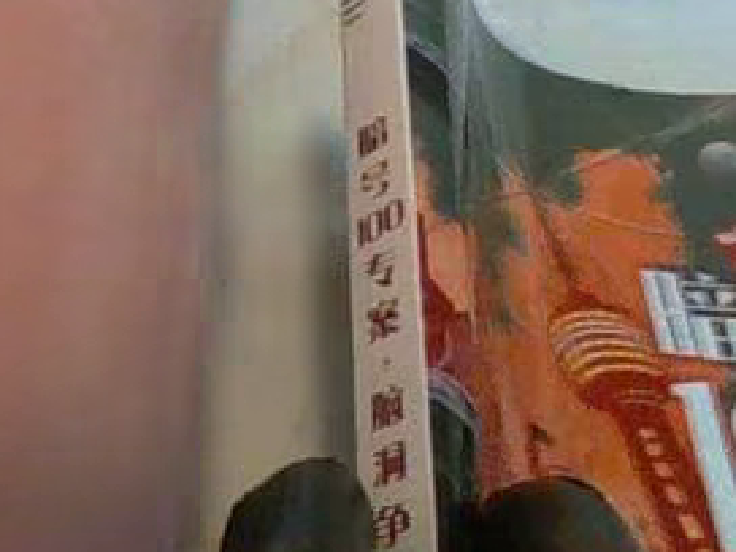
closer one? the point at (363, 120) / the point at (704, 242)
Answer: the point at (363, 120)
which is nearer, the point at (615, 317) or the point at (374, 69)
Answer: the point at (374, 69)
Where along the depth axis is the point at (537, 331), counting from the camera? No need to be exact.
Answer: approximately 15 cm
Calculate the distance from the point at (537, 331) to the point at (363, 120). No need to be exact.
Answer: approximately 4 cm
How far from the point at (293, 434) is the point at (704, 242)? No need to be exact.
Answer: approximately 7 cm
